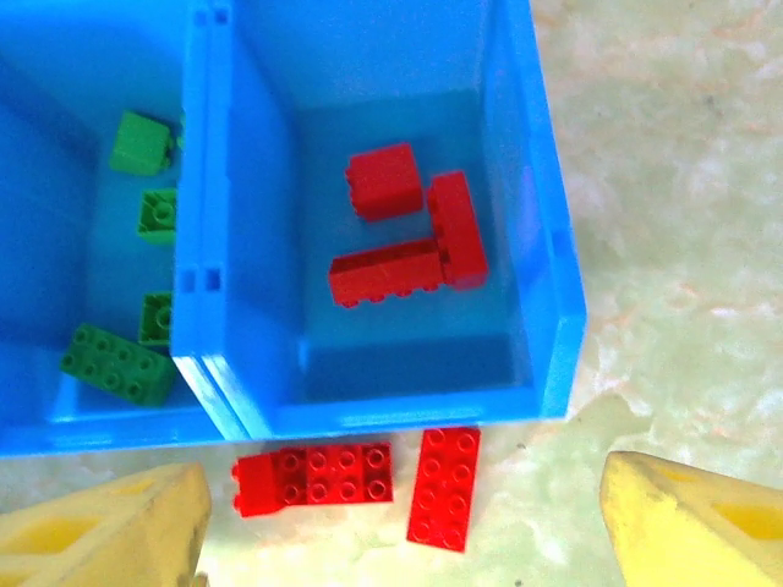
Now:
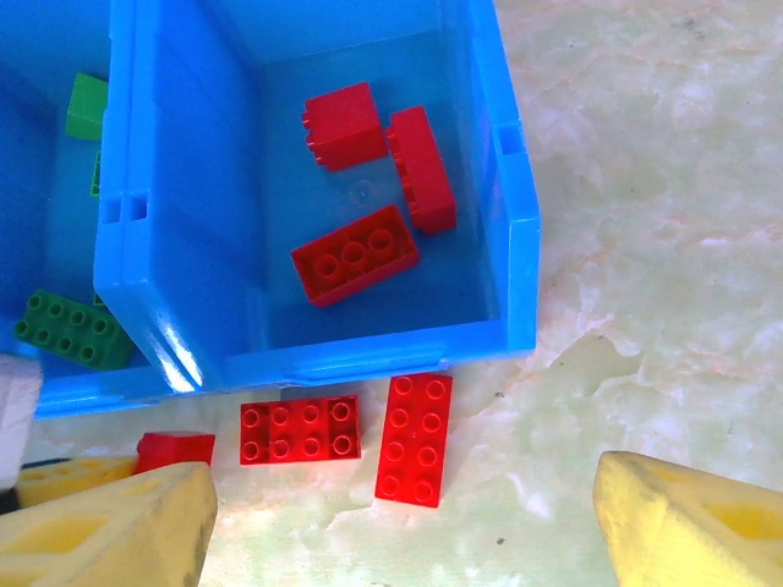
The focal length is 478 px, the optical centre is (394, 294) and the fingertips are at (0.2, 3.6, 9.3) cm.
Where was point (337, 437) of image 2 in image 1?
[371, 482]
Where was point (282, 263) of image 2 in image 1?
[321, 311]
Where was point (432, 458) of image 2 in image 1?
[461, 506]
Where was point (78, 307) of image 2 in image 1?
[124, 344]
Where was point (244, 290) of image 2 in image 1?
[287, 339]
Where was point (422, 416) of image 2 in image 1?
[453, 466]
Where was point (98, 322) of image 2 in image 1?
[143, 360]
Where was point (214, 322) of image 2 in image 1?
[267, 376]
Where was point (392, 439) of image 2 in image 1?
[424, 487]
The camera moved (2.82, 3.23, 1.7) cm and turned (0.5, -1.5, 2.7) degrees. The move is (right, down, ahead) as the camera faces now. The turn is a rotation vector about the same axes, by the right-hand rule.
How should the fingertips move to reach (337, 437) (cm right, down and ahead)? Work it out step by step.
Match in image 1: (371, 482)
Lens distortion: small
With the camera's turn undone = (371, 482) rotated by (-0.5, 1.5, -2.7) degrees = (392, 487)
Shift in x = 392 - 337 = 55 px
Pixels from centre = 392 - 394 = -2 px
Depth = (focal length * move right - pixels from centre * move ahead) / shift = (478 * 2.82 - (-2) * 1.7) / 55 = (1347.96 - (-3.4)) / 55 = 1351.36 / 55 = 24.6 cm
Right of the camera = (x - centre x) * depth / focal length = (337 - 394) * 24.6 / 478 = -2.9 cm
Down from the camera = (y - centre y) * depth / focal length = (437 - 294) * 24.6 / 478 = 7.4 cm
From the fingertips = (right, down, depth) - fingertips = (-2.9, 7.4, 24.6) - (0.2, 3.6, 9.3) = (-3.1, 3.8, 15.3) cm
Is that point where the fingertips would close? no
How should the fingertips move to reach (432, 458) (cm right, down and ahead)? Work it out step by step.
Match in image 1: (461, 506)
Lens distortion: small
With the camera's turn undone = (461, 506) rotated by (-0.5, 1.5, -2.7) degrees = (484, 508)
Shift in x = 484 - 432 = 52 px
Pixels from centre = 484 - 394 = 90 px
Depth = (focal length * move right - pixels from centre * move ahead) / shift = (478 * 2.82 - 90 * 1.7) / 52 = (1347.96 - 153) / 52 = 1194.96 / 52 = 23.0 cm
Right of the camera = (x - centre x) * depth / focal length = (432 - 394) * 23.0 / 478 = 1.8 cm
Down from the camera = (y - centre y) * depth / focal length = (458 - 294) * 23.0 / 478 = 7.9 cm
From the fingertips = (right, down, depth) - fingertips = (1.8, 7.9, 23.0) - (0.2, 3.6, 9.3) = (1.6, 4.3, 13.7) cm
Is that point where the fingertips would close? no
